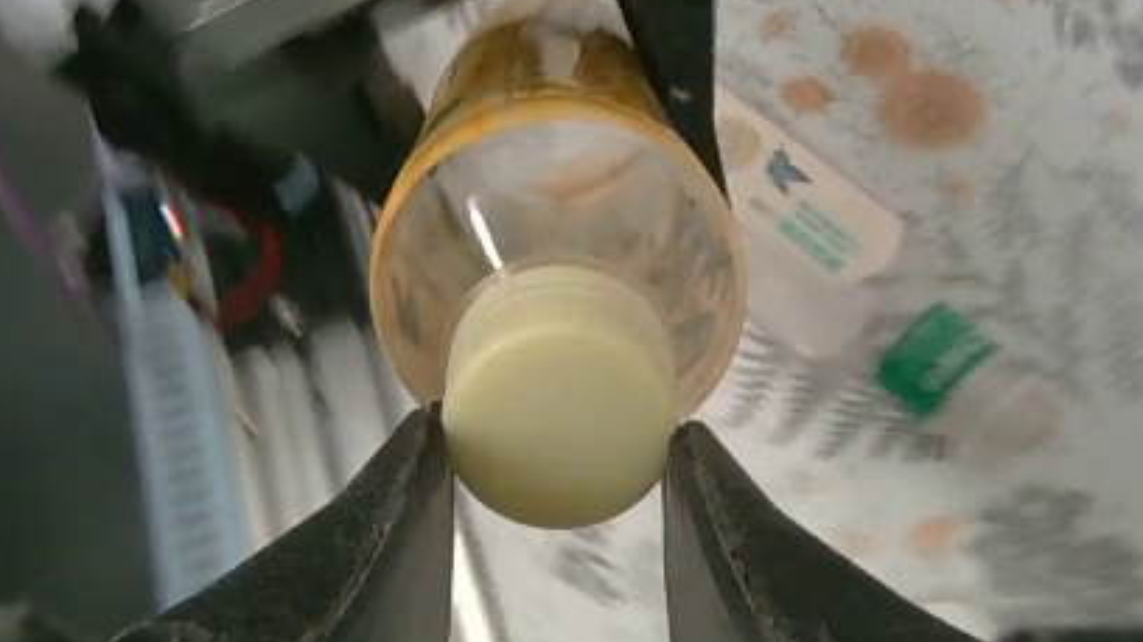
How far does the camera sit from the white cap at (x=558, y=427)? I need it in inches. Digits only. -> 5.3
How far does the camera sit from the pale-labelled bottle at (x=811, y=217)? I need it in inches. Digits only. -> 16.3
